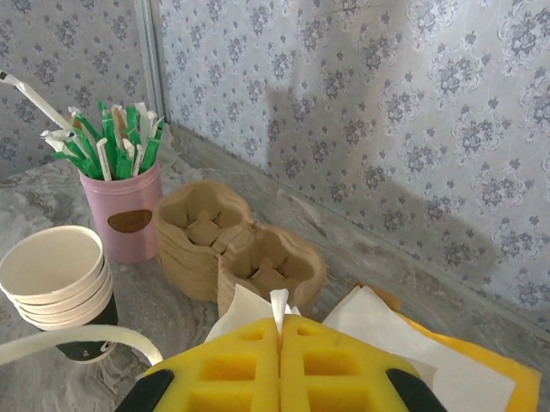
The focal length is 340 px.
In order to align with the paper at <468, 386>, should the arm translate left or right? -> right
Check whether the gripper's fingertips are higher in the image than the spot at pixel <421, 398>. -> yes
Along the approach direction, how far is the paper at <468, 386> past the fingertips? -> 172 millimetres
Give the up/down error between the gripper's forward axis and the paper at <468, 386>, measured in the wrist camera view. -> down: 258 millimetres
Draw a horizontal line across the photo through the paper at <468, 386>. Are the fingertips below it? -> no
